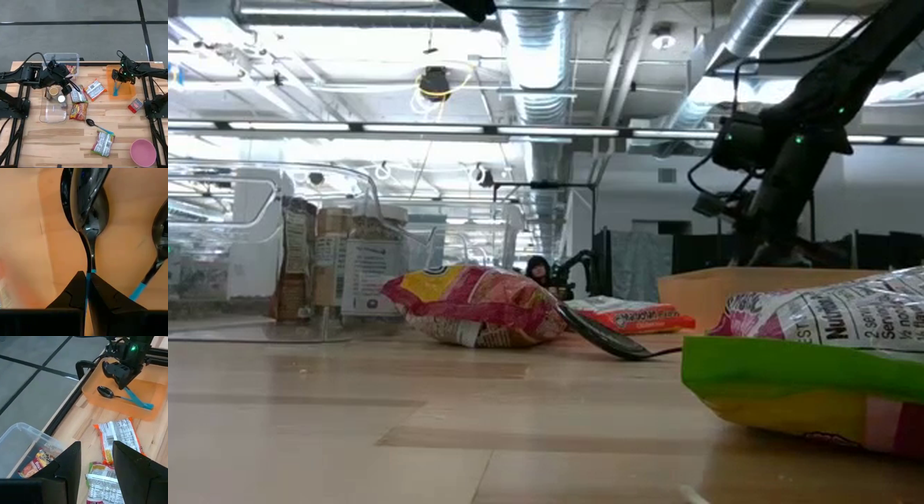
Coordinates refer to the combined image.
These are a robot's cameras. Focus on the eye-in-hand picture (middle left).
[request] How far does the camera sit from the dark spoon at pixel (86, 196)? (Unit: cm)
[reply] 10.2
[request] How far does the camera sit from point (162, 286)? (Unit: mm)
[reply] 135
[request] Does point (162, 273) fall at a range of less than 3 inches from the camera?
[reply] nope
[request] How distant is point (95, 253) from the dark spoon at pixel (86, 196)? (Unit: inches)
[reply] 2.5
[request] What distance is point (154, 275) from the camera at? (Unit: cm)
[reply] 13.5
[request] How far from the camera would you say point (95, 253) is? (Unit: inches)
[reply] 5.9
